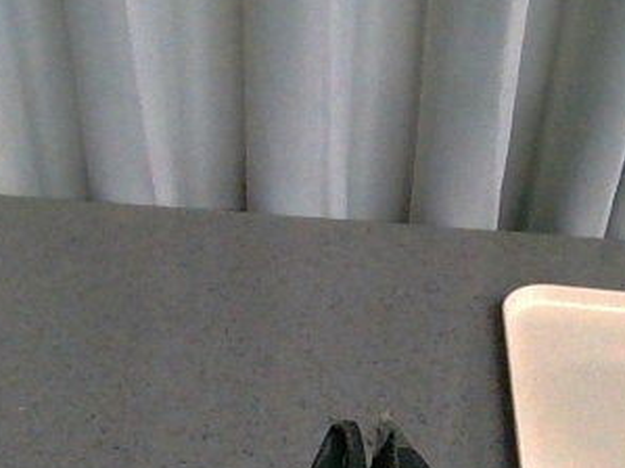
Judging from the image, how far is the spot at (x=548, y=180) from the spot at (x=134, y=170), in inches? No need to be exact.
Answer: 13 in
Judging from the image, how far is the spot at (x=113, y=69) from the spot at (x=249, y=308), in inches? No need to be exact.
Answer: 8 in
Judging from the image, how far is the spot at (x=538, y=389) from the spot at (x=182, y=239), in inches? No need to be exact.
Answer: 12 in
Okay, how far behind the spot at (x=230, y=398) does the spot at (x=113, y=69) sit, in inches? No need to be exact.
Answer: 6 in
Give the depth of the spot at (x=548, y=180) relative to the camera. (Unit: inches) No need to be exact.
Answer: 27 in
